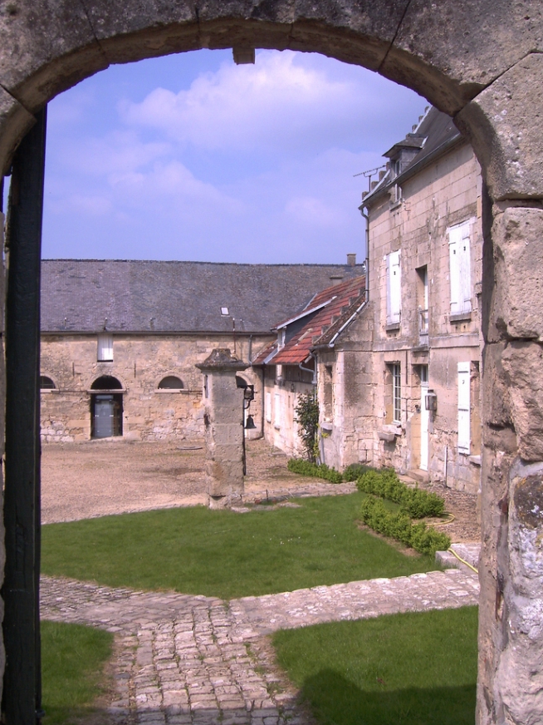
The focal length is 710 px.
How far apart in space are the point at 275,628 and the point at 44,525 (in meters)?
6.05

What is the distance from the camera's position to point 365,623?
5842 millimetres

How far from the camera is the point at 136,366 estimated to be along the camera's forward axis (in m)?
24.9

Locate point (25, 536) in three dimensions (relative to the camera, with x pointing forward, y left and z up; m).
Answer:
(2.65, 0.92, -0.65)

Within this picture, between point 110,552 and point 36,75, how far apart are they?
24.9 ft

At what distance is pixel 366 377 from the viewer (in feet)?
50.6

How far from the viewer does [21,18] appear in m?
2.44

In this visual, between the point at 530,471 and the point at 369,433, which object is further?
the point at 369,433

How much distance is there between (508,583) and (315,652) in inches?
127

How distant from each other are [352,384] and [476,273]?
475 cm

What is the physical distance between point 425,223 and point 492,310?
1095 centimetres

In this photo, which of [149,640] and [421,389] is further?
[421,389]

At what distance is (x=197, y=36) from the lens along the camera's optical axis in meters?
2.64

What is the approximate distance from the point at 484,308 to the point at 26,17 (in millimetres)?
2078

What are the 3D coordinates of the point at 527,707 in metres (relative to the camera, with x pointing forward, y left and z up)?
(2.33, -0.84, -1.13)

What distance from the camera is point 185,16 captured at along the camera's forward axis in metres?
2.50

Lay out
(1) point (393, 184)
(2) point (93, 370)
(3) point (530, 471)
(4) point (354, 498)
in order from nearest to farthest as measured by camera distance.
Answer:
1. (3) point (530, 471)
2. (4) point (354, 498)
3. (1) point (393, 184)
4. (2) point (93, 370)

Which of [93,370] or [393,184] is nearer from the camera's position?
[393,184]

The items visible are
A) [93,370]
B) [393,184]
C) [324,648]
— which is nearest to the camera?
[324,648]

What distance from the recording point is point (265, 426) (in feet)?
79.9

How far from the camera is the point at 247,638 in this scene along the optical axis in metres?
5.86

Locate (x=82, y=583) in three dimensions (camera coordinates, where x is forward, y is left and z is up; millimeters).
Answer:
(7784, 2076, -2423)

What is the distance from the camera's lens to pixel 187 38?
265 cm
